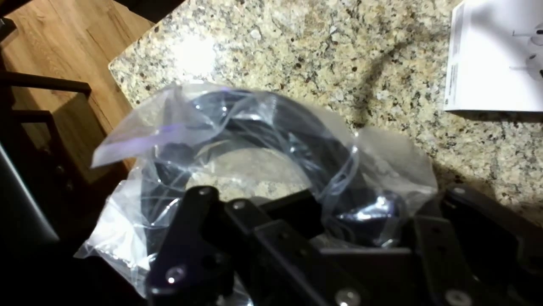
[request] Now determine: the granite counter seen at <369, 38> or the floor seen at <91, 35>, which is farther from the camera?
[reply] floor
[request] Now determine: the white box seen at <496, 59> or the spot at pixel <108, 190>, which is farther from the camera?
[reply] spot at pixel <108, 190>
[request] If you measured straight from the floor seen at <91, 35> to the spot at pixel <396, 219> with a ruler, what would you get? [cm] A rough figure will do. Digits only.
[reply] 159
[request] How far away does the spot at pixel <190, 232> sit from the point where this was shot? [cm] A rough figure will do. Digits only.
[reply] 10
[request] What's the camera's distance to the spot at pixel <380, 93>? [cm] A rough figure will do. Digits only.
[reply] 33
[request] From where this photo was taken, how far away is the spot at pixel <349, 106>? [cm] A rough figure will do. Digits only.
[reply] 34
